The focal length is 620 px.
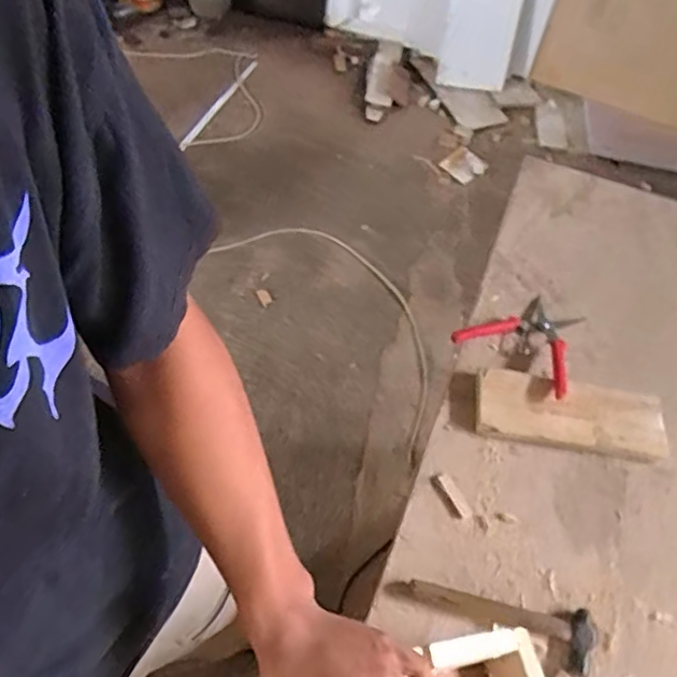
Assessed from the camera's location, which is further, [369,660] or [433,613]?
[433,613]

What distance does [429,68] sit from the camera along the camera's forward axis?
7.833ft

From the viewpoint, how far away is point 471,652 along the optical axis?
0.53 m

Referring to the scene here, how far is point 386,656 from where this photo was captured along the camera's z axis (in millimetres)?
447

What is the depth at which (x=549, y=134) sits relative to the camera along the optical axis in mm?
2246

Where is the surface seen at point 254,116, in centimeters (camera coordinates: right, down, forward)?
(-31.8, -83.6, 231.9)

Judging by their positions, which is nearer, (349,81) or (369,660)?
(369,660)

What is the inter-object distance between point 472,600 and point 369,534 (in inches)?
31.27

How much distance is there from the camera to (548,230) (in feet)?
3.16

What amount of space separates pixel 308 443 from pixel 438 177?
1.09 meters

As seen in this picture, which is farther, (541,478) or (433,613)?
(541,478)

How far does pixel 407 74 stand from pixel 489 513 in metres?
2.07

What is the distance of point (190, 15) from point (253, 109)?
0.59 metres

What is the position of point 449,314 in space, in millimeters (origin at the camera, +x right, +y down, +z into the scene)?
(329, -72, 1856)

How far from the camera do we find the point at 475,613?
24.83 inches

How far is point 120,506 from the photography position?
0.47m

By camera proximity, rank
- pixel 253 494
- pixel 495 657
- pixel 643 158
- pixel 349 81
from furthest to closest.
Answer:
pixel 349 81
pixel 643 158
pixel 495 657
pixel 253 494

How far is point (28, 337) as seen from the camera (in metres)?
0.27

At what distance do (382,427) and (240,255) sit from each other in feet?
2.33

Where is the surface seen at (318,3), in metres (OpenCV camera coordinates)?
(-0.085, -1.429, 2.625)

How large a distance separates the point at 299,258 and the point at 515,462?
122.7 centimetres

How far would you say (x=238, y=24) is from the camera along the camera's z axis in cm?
252.6

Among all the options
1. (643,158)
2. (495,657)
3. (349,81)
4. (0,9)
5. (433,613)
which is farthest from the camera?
(349,81)
